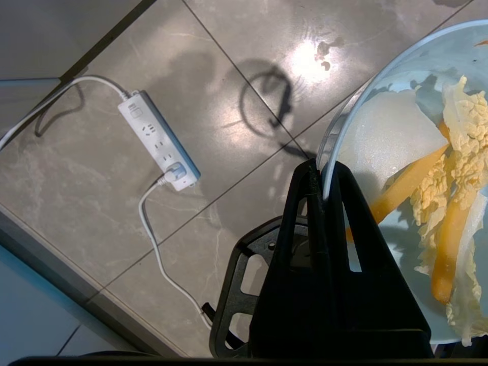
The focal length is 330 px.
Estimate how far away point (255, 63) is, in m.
0.685
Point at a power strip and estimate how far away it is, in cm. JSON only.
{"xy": [140, 112], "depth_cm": 67.5}
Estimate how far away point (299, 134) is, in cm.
74.2
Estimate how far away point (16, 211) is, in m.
0.760
